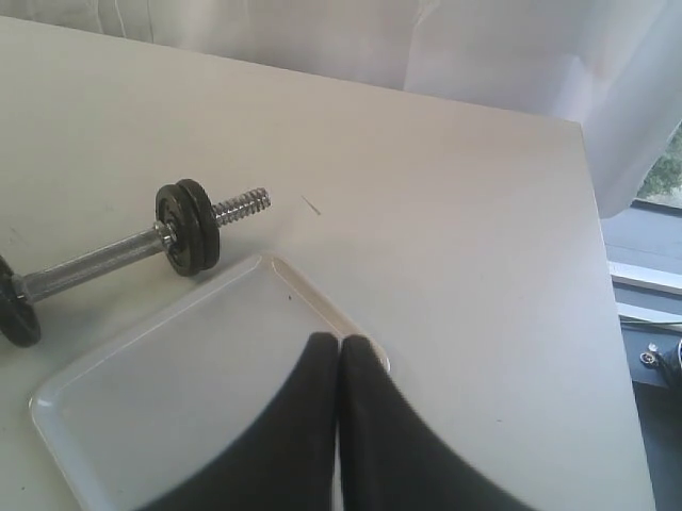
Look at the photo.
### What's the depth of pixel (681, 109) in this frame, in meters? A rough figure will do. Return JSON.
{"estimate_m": 0.79}

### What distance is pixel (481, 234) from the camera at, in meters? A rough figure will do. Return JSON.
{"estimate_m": 0.66}

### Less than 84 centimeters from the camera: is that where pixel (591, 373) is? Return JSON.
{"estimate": true}

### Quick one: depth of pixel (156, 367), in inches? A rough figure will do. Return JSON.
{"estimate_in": 20}

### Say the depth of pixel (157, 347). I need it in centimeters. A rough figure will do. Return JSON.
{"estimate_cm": 52}

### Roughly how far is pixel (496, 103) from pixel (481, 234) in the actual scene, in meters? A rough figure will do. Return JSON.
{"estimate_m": 0.33}

